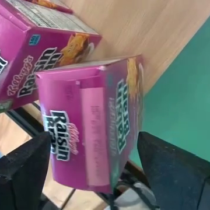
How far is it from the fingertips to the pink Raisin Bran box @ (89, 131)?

1.5cm

